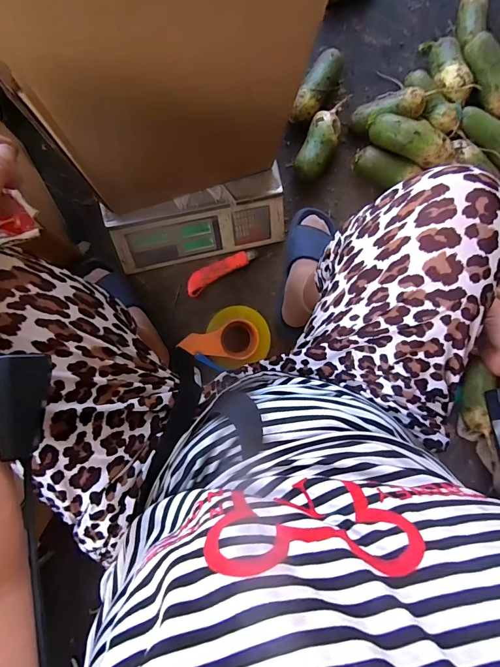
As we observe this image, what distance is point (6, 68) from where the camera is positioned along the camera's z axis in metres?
0.297

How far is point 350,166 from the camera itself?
776 millimetres

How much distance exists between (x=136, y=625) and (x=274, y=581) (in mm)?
78

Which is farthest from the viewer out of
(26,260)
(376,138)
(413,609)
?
(376,138)

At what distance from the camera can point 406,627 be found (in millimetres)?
165

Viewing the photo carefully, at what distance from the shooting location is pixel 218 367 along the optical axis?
0.711m

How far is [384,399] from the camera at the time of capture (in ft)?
1.228

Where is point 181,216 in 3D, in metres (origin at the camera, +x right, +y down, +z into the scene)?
(-0.129, -0.219, 0.678)

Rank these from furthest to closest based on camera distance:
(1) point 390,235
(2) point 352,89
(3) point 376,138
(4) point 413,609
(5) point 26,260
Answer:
(2) point 352,89, (3) point 376,138, (1) point 390,235, (5) point 26,260, (4) point 413,609

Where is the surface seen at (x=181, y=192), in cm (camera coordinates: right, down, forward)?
(-12.4, -25.3, 65.2)

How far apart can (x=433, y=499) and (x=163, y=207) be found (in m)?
0.614

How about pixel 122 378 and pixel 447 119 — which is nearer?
pixel 122 378

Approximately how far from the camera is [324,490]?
9.46 inches

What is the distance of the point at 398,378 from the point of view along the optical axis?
0.372 m

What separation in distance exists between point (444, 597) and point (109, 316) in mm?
329

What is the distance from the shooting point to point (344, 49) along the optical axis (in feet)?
2.611

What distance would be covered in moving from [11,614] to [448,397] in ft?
1.312

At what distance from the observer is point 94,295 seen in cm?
35.2

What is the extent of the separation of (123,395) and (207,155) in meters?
0.434

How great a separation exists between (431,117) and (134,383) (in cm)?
80.6

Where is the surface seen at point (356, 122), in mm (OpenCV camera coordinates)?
(218, -435, 746)

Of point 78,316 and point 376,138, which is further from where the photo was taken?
point 376,138

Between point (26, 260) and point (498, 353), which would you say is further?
point (498, 353)
